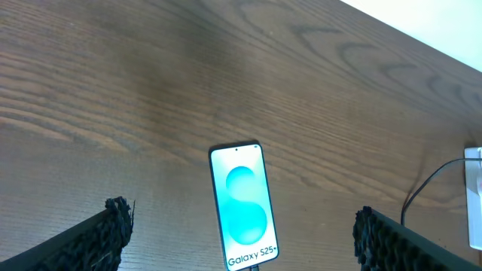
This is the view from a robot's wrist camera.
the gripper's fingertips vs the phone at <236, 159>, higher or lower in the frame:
lower
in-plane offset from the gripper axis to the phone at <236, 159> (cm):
0.8 to the left, then 9.9 down
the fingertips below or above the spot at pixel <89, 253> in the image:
above
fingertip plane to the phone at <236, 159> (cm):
20.9
